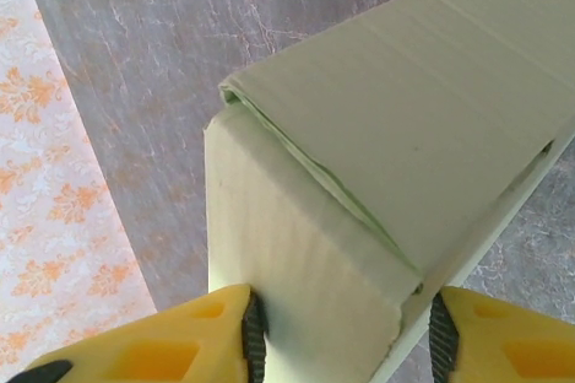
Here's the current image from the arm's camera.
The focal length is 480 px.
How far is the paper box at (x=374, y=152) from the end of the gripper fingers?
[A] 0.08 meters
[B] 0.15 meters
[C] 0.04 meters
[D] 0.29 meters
[C] 0.04 meters
